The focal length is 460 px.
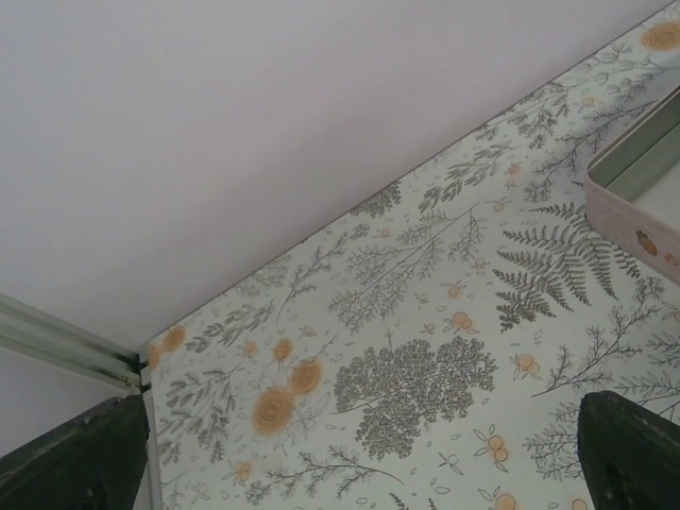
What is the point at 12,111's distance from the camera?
323 millimetres

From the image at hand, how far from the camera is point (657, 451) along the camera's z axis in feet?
0.22

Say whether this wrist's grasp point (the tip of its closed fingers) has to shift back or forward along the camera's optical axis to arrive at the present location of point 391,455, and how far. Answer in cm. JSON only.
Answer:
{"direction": "forward", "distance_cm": 23.9}

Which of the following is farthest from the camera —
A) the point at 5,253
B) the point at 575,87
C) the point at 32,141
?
the point at 575,87

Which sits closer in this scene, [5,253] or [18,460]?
[18,460]

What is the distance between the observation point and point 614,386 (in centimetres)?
29.4

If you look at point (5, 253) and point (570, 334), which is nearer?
point (570, 334)

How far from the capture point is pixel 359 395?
1.208ft

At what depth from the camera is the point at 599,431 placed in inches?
3.34

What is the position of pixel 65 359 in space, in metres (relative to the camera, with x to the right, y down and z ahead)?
(-0.276, 0.105, 0.466)

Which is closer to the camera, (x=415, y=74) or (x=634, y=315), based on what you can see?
(x=634, y=315)

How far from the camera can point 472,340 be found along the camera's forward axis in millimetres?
351

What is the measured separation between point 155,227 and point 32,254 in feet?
0.34

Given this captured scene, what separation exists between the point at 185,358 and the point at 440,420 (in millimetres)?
271

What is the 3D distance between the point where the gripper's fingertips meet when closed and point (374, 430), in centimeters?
27.4

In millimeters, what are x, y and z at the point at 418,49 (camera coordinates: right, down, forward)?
(67, -176, 392)

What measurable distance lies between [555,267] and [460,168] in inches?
5.50

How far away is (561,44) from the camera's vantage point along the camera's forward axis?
437 millimetres

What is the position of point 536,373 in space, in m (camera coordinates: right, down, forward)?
(0.138, 0.083, 0.319)

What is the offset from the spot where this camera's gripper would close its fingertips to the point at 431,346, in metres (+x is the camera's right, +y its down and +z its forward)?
(0.069, 0.038, 0.267)

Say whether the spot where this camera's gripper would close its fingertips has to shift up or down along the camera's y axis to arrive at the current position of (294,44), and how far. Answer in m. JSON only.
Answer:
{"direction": "up", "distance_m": 0.196}

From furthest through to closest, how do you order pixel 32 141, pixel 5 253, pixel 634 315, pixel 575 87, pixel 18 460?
pixel 575 87 > pixel 5 253 > pixel 32 141 > pixel 634 315 > pixel 18 460

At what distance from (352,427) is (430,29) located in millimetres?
330

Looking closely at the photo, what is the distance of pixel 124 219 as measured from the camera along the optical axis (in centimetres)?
41.4

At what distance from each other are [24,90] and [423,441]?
14.56 inches

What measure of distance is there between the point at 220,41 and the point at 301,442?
0.31 meters

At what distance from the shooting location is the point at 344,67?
381 millimetres
